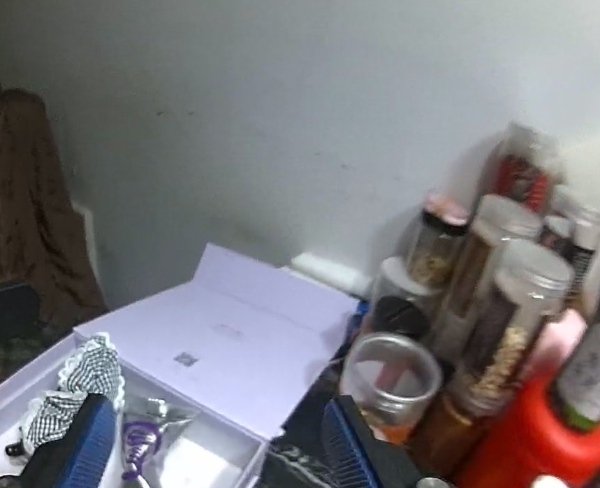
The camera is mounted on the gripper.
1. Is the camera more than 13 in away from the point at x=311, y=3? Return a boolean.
true
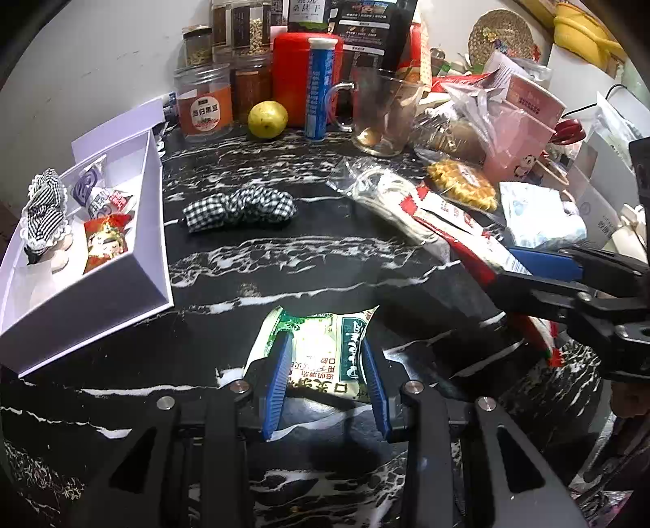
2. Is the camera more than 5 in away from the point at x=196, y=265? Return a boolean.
true
